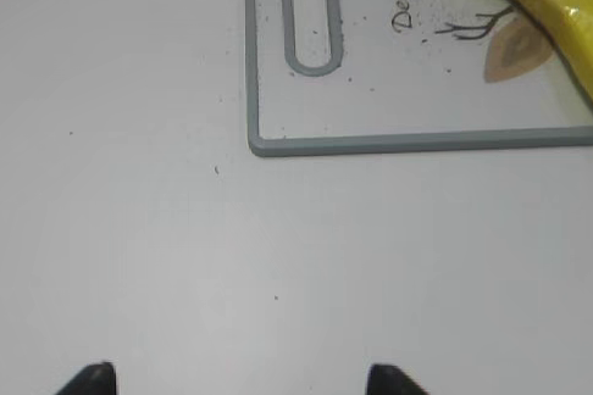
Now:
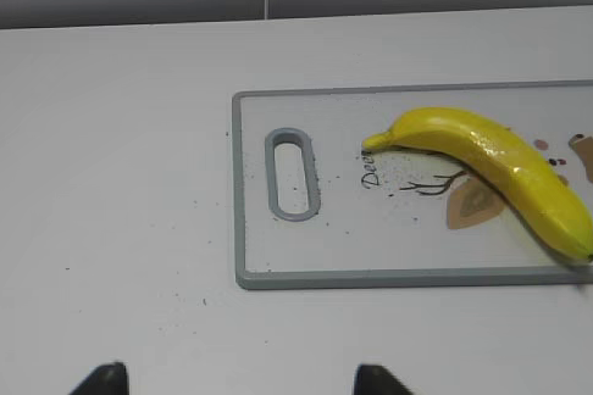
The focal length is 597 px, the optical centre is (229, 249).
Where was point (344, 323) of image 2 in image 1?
[363, 195]
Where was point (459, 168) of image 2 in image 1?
[506, 4]
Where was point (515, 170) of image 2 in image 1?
[571, 12]
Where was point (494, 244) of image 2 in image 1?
[535, 100]
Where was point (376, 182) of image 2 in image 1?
[408, 23]
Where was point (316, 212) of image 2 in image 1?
[338, 64]
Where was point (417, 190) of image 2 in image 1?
[455, 34]
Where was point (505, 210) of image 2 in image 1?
[552, 57]
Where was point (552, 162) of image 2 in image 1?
out of view
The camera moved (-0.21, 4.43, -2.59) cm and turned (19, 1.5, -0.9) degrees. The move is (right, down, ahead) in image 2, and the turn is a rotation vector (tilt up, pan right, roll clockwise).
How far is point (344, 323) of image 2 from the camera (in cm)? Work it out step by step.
In image 1: (363, 195)
Lens distortion: small
Corrected for the turn = (363, 195) rotated by (-19, -1.5, 0.9) degrees = (349, 398)
Parallax in y = 398 - 323 = 75 px
Pixels from centre = 398 - 249 = 149 px
Depth = (focal length * move down - pixels from centre * move ahead) / parallax = (597 * 4.43 - 149 * (-2.59)) / 75 = (2644.71 - (-385.91)) / 75 = 3030.62 / 75 = 40.4 cm
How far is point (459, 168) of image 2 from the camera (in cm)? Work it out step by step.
In image 1: (506, 4)
Lens distortion: small
Corrected for the turn = (506, 4) rotated by (-19, -1.5, 0.9) degrees = (470, 220)
Parallax in y = 220 - 168 = 52 px
Pixels from centre = 220 - 249 = -29 px
Depth = (focal length * move down - pixels from centre * move ahead) / parallax = (597 * 4.43 - (-29) * (-2.59)) / 52 = (2644.71 - 75.11) / 52 = 2569.6 / 52 = 49.4 cm
